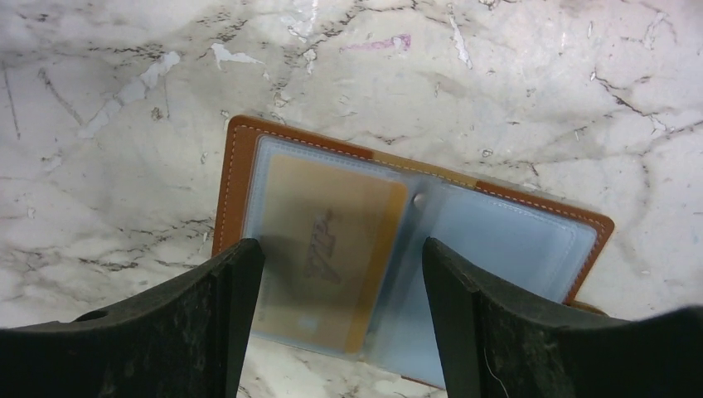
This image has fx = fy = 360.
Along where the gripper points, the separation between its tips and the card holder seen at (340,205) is 0.016 m.
